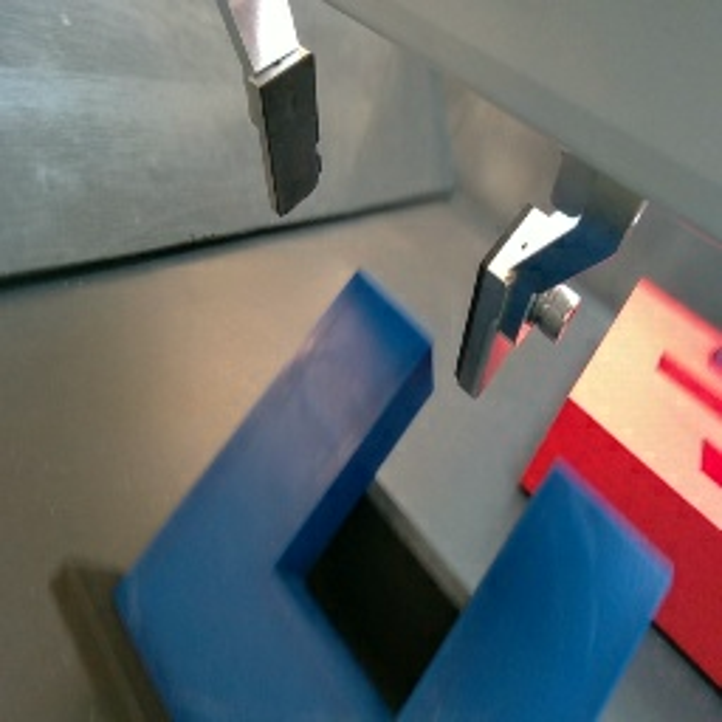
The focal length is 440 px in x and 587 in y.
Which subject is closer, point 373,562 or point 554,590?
point 554,590

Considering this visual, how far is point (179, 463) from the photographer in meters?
0.187

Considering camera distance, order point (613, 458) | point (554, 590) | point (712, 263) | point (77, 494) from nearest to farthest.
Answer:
point (554, 590), point (77, 494), point (613, 458), point (712, 263)

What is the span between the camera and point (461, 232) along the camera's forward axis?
1.559ft

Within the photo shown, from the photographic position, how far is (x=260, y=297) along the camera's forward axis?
28.2 centimetres

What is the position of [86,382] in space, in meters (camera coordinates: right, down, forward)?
(-0.121, 0.007, 0.197)

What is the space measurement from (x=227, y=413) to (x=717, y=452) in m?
0.262

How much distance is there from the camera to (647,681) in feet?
0.643

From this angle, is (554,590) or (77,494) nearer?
(554,590)

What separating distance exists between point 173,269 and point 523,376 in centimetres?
25.0

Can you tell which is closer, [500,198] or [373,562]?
[373,562]

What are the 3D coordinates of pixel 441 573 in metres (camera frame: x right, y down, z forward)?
(0.027, 0.049, 0.134)

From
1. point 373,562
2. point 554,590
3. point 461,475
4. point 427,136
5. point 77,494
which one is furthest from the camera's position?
point 427,136

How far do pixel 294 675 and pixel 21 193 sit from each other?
8.87 inches

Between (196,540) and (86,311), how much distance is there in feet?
0.498

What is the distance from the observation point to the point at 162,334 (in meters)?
0.232

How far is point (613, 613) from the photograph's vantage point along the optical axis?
0.315 ft

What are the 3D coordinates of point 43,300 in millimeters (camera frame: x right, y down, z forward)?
(-156, -23, 219)

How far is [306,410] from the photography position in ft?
0.408

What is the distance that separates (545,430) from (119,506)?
9.97 inches

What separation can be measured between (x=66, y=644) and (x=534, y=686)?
135 millimetres

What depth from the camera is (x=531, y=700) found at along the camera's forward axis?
0.093m

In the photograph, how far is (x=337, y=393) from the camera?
124mm
